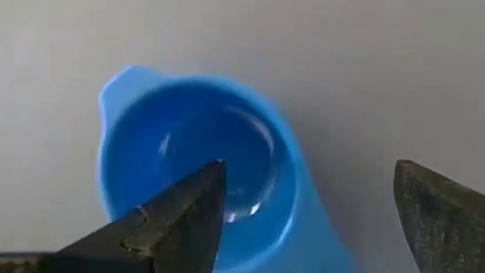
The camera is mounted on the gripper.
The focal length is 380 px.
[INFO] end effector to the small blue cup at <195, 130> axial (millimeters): 35
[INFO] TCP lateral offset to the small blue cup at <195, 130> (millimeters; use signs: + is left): +41
